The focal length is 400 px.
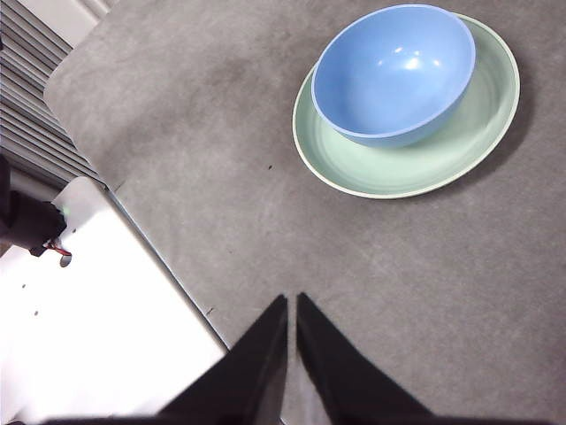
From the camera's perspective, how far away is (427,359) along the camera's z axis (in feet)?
0.975

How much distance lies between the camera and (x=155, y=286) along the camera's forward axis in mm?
424

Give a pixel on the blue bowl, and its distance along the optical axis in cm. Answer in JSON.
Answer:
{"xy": [393, 75], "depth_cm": 39.3}

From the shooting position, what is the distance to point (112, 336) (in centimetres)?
42.0

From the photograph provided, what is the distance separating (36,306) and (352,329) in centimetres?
39.1

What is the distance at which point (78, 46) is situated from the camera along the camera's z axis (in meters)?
0.687

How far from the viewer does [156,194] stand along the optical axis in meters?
0.476

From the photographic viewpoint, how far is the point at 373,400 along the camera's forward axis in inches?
2.74

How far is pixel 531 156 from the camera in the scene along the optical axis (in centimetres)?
32.2

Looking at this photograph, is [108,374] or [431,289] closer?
[431,289]

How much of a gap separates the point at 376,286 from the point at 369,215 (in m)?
0.065

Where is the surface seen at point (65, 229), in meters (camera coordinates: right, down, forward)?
(-0.289, 0.024, 0.517)

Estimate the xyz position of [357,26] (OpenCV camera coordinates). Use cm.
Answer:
(6.4, -17.4, 37.7)

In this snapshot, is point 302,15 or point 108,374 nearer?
point 108,374

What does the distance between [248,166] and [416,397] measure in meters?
0.273

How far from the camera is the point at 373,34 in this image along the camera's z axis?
38.3 centimetres

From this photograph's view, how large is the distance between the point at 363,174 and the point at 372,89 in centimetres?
9.1

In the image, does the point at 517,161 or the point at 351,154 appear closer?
the point at 517,161
